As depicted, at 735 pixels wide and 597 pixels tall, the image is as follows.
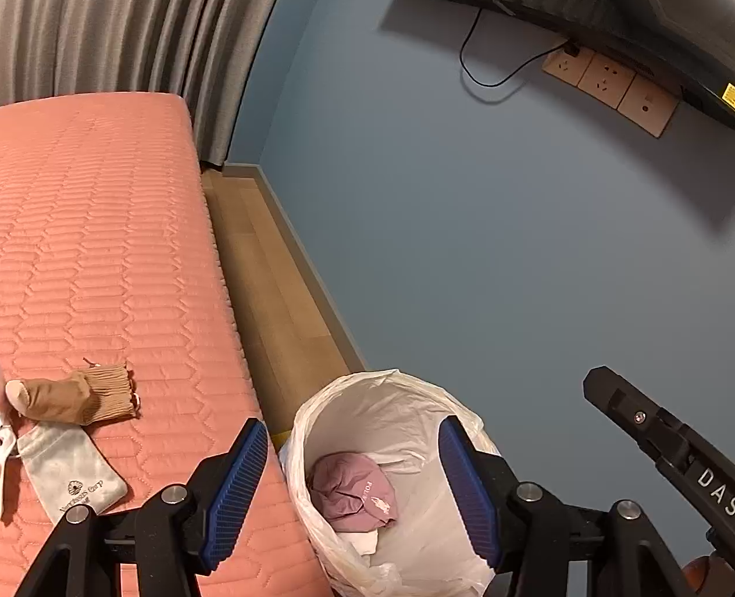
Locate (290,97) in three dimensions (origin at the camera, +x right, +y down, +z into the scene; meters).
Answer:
(-0.315, -0.865, 1.334)

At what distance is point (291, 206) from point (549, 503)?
4.602 feet

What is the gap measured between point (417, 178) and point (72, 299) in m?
0.736

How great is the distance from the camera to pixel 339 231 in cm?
109.4

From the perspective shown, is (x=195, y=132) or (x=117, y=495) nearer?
(x=117, y=495)

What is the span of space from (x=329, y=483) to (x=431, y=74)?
868 millimetres

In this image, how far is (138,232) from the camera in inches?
16.11

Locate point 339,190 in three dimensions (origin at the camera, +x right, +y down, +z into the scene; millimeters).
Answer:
(-85, -337, 1078)

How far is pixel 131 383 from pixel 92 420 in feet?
0.187

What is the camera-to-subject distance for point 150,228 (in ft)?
1.396

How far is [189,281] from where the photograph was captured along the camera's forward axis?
39.3cm

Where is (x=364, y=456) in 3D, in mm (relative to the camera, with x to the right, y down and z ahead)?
(-3, 223, 472)

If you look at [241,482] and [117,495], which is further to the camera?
[117,495]

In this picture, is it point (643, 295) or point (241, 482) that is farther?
point (643, 295)

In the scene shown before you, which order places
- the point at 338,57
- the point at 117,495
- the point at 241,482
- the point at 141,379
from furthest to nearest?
1. the point at 338,57
2. the point at 141,379
3. the point at 117,495
4. the point at 241,482

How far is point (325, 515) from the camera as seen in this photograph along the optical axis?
1.298 feet

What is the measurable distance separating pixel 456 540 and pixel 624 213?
1.732 ft

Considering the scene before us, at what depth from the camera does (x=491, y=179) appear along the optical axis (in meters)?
0.650

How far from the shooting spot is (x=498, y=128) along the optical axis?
0.620m

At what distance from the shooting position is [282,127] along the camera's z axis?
4.603 feet

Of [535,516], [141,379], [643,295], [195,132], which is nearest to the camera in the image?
[535,516]

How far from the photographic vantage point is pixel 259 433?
0.347ft

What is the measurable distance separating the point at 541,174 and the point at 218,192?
1.355 m
